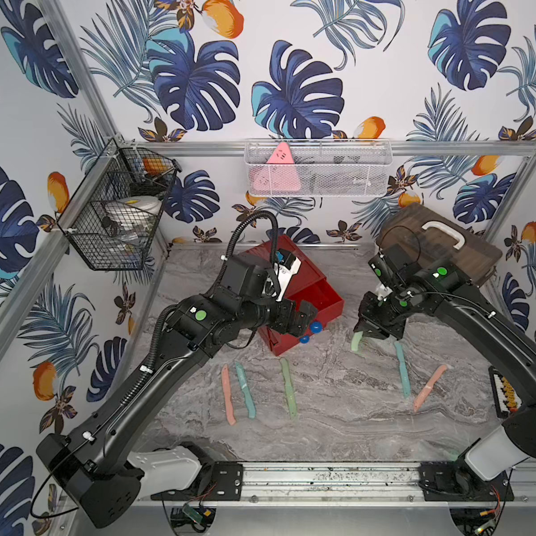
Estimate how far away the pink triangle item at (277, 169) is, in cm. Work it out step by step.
Opposite edges: (277, 147), (277, 191)
Actual size ≈ 11.6 cm
Apparent size = 191 - 147 = 44 px
Focal length ≈ 330 px
Depth = focal length · actual size / apparent size = 330 · 11.6 / 44 = 87.0 cm
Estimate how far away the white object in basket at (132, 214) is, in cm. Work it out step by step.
Opposite edges: (105, 214), (158, 214)
Actual size ≈ 12.9 cm
Apparent size = 158 - 105 = 53 px
Depth = focal length · actual size / apparent size = 330 · 12.9 / 53 = 80.3 cm
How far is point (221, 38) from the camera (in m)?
0.759
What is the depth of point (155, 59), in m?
0.791
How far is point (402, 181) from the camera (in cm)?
106.7
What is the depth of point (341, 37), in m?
0.762
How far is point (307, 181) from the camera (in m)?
0.984
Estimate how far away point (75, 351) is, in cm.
80.7
